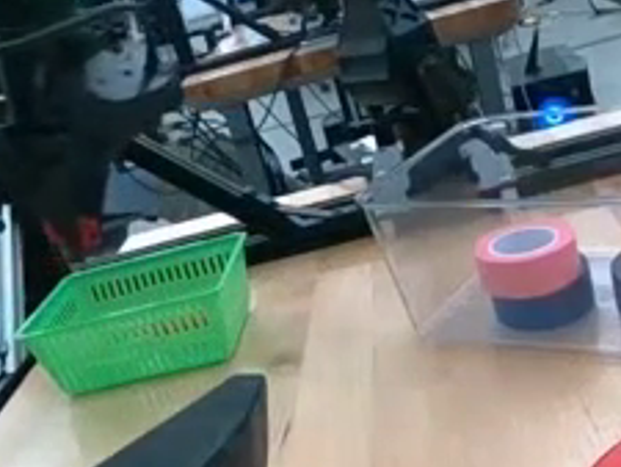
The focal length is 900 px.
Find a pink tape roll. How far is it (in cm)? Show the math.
Position in the image: (528, 252)
Edges: (480, 268), (578, 251)
Size in pixels = √((578 - 480)² + (268 - 251)²) = 99 px
Actual size ≈ 5.4 cm
Depth = focal length · actual size / size in pixels = 900 · 5.4 / 99 = 49.1 cm
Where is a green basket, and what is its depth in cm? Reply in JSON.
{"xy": [142, 319], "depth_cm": 59.7}
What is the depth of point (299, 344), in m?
0.61
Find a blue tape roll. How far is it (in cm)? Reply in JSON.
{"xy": [553, 310], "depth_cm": 49.6}
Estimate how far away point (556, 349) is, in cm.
50.9
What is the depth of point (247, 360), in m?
0.60
